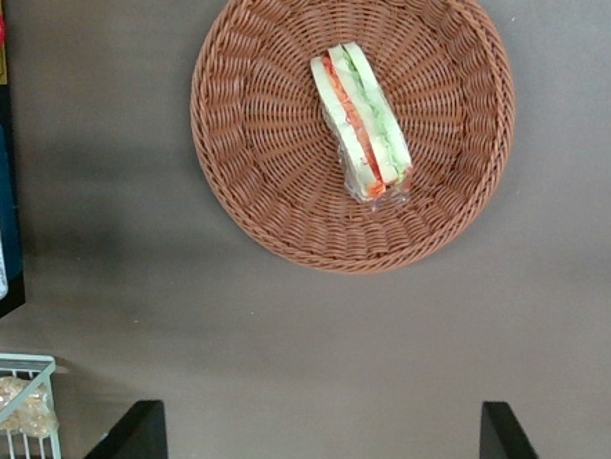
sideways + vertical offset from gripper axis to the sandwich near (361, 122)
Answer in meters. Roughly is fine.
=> Go 0.01 m right and 0.10 m up.
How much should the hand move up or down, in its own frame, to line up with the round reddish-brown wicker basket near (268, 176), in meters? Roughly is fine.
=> Move 0.05 m up.
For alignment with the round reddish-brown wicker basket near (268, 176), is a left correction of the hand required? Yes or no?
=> Yes
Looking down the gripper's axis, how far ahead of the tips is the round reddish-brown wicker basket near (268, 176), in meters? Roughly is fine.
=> It's 0.40 m.
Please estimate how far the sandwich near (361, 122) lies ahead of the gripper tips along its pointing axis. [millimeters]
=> About 311 mm.
